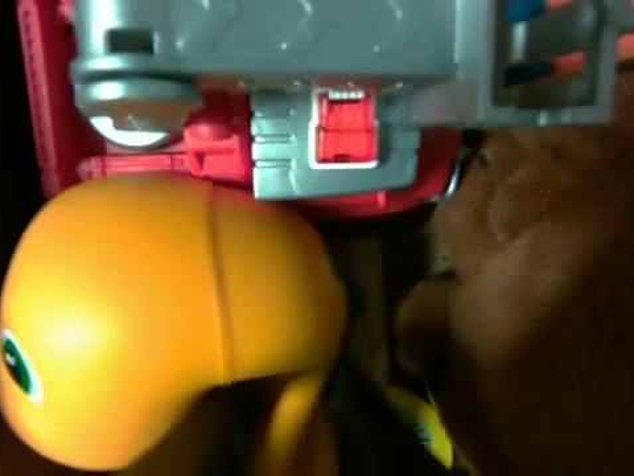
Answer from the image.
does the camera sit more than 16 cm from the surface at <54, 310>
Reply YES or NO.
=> NO
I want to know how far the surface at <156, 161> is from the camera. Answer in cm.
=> 8.8
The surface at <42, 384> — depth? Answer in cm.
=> 6.8
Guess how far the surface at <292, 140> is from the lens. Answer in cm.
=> 7.7
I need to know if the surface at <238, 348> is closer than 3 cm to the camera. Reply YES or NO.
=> NO
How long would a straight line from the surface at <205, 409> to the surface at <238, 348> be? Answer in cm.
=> 1.3
